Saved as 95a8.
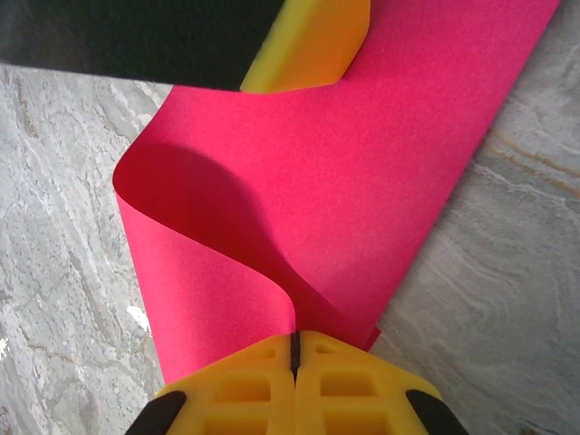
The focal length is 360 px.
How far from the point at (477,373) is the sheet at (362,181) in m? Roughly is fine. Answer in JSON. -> {"answer_m": 0.05}
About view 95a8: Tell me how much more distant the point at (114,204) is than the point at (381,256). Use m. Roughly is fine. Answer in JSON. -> {"answer_m": 0.05}
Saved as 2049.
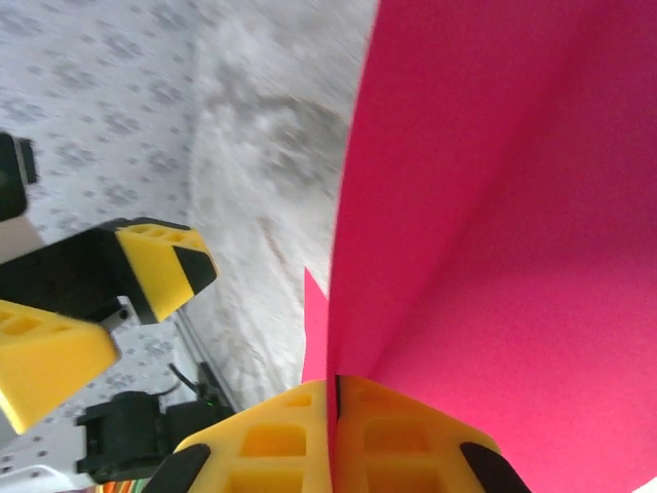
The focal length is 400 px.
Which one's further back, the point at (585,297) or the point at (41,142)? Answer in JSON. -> {"answer": "point at (41,142)"}
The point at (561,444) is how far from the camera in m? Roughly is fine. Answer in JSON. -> {"answer_m": 0.14}
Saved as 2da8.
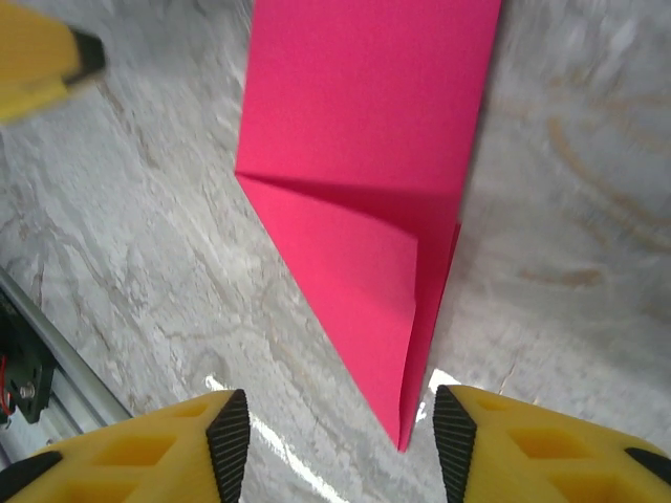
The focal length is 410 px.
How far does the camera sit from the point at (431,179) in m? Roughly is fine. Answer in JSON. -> {"answer_m": 0.15}
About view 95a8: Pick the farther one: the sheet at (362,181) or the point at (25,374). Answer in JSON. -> {"answer": "point at (25,374)"}
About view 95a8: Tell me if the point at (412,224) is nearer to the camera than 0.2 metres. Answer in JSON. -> {"answer": true}
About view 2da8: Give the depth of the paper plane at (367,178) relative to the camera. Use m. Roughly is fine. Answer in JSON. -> {"answer_m": 0.15}
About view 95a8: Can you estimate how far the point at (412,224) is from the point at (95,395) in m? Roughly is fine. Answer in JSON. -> {"answer_m": 0.15}
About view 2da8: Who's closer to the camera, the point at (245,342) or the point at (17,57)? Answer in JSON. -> {"answer": "point at (17,57)"}
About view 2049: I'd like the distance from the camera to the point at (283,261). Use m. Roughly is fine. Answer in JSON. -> {"answer_m": 0.35}
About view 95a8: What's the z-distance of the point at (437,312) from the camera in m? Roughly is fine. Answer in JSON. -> {"answer_m": 0.08}
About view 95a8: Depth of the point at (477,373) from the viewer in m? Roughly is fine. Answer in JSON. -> {"answer_m": 0.08}
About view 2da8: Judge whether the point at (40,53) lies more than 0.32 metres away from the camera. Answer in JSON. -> {"answer": false}
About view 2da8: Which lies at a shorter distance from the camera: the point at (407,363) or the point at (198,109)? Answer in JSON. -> {"answer": "point at (407,363)"}
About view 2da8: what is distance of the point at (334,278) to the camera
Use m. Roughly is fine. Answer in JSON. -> {"answer_m": 0.16}
